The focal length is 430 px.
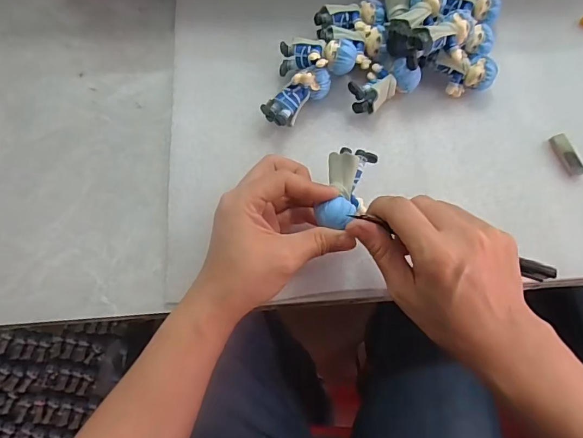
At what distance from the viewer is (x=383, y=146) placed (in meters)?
0.360

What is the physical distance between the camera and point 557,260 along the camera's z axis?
0.332 metres

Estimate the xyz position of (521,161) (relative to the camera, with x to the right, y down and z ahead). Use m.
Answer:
(0.190, -0.048, 0.360)

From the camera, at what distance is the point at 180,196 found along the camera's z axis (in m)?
0.332

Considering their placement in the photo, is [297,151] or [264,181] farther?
[297,151]

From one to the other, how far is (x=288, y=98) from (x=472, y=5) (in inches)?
7.51

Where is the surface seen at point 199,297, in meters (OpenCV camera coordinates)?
(-0.059, 0.049, 0.272)

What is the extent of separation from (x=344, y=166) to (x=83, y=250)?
0.209m

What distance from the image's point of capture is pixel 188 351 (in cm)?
26.5

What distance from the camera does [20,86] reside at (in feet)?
1.214

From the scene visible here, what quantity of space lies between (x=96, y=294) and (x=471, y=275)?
10.14 inches

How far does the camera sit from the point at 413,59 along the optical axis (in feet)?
1.129

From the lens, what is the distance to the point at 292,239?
0.913 feet

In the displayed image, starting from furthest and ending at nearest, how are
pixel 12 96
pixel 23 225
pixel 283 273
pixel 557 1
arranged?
pixel 557 1
pixel 12 96
pixel 23 225
pixel 283 273

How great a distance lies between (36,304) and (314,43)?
29.8cm

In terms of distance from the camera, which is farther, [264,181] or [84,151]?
[84,151]

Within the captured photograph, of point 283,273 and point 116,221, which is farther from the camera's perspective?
point 116,221

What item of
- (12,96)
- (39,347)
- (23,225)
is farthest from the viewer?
(39,347)

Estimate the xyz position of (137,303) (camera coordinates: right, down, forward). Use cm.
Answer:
(-11.5, 6.2, 31.7)

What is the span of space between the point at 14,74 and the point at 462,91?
398mm

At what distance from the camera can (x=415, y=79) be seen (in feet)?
1.173

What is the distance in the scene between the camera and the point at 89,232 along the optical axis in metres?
0.331

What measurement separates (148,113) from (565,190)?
1.149 ft
